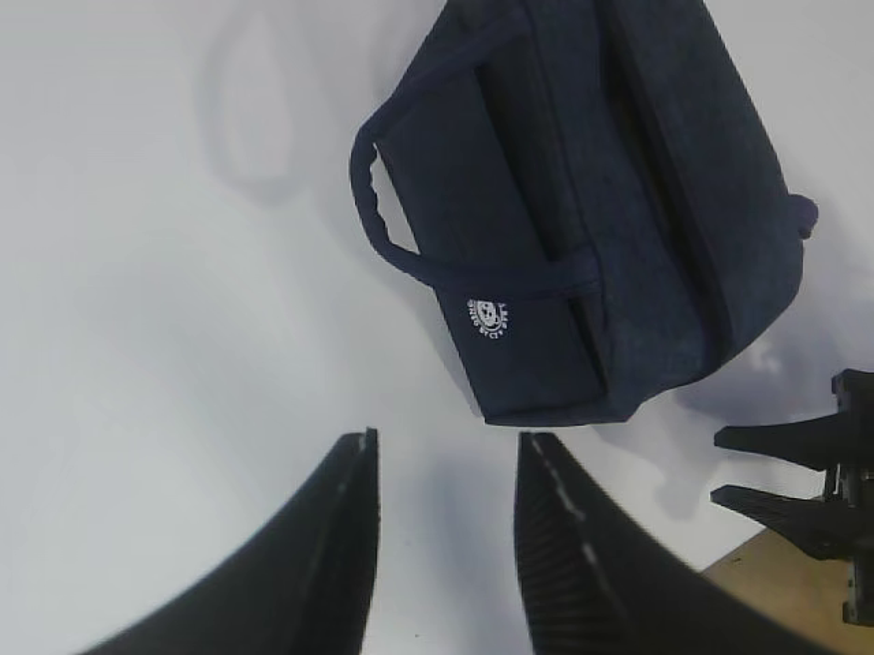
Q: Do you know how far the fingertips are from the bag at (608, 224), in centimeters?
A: 19.3 centimeters
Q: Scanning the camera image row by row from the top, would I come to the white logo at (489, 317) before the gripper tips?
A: yes
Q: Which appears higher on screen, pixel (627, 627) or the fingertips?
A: the fingertips
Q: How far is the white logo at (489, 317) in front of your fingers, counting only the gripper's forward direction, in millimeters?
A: 215 millimeters
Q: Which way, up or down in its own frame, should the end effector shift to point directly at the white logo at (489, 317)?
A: down
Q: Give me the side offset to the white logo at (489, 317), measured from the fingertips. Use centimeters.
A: right 2.2 centimeters
